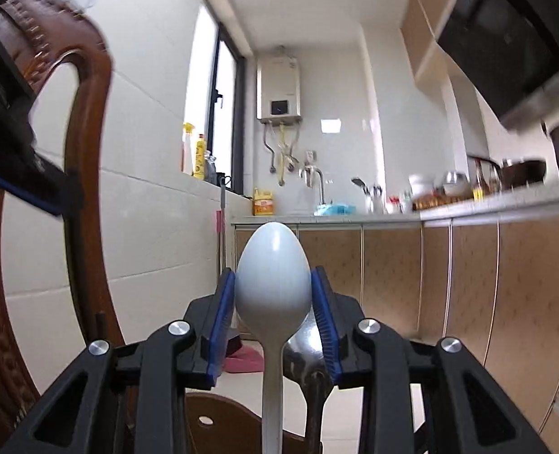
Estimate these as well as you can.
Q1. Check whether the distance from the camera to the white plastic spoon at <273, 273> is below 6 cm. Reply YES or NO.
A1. NO.

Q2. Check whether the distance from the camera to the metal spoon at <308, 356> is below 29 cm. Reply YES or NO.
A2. YES.

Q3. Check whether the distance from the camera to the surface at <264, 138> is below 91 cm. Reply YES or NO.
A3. NO.

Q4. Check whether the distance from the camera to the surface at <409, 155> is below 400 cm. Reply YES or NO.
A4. YES.

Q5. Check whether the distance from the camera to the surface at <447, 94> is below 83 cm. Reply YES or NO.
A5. NO.

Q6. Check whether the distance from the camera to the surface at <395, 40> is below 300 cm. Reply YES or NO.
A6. YES.

